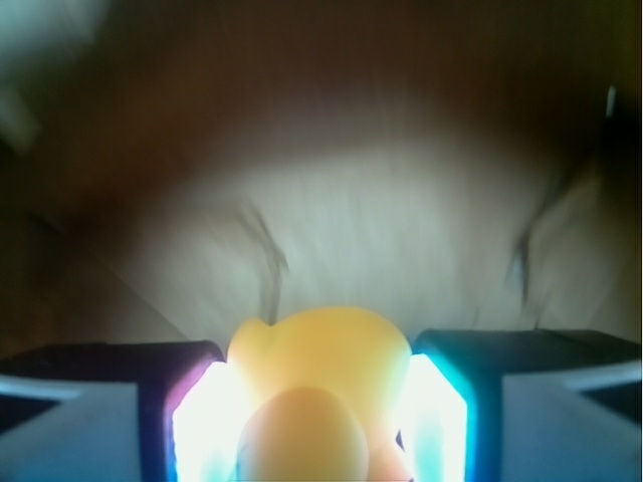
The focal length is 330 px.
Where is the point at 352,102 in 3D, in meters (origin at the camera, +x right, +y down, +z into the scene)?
(0.018, -0.055, 0.126)

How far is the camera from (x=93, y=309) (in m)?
0.139

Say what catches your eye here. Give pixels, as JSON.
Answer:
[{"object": "yellow duck", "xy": [318, 372]}]

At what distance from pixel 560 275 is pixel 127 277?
0.178 meters

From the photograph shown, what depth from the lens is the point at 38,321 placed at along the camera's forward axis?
5.54 inches

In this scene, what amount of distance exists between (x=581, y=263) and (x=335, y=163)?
10.7 centimetres

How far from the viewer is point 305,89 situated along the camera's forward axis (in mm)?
120

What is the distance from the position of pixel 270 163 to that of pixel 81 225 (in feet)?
0.287

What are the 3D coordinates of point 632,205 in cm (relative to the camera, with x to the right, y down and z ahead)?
(13.6, -1.7, 12.4)

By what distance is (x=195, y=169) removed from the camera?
136mm

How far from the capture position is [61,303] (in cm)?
14.0

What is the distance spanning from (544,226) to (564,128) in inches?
1.72

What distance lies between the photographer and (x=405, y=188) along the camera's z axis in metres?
0.136

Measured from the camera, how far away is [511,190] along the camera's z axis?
0.432ft

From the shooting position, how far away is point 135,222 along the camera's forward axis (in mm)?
141
